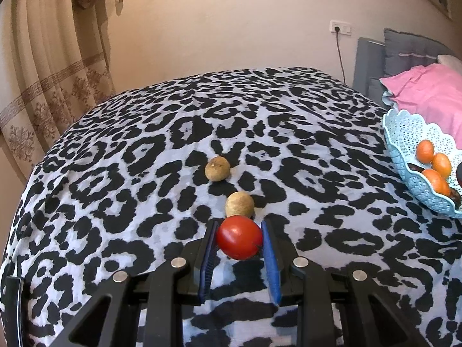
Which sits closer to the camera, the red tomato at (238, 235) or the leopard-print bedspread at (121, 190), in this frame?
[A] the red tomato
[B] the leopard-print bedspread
[A]

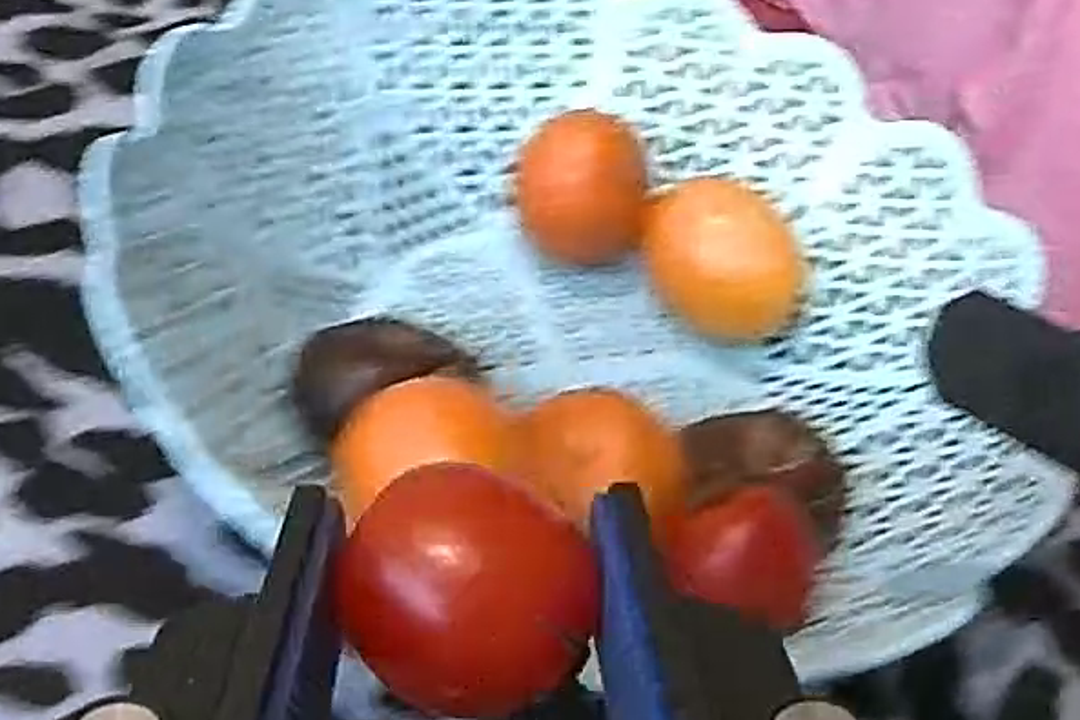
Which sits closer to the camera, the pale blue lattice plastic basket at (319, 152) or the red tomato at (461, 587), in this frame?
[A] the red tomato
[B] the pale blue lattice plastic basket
[A]

